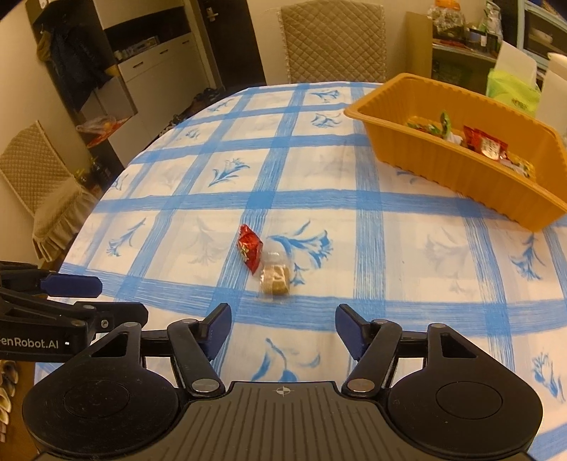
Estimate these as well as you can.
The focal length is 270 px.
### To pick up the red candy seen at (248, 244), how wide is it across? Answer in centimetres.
2.0 cm or so.

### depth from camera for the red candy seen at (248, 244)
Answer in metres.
Around 0.218 m.

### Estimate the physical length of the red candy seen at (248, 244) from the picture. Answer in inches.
My estimate is 1.5 in.

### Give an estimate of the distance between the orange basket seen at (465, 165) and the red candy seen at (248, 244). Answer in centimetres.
They're about 21.4 cm apart.

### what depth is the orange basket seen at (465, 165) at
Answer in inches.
Somewhere near 7.8 in.

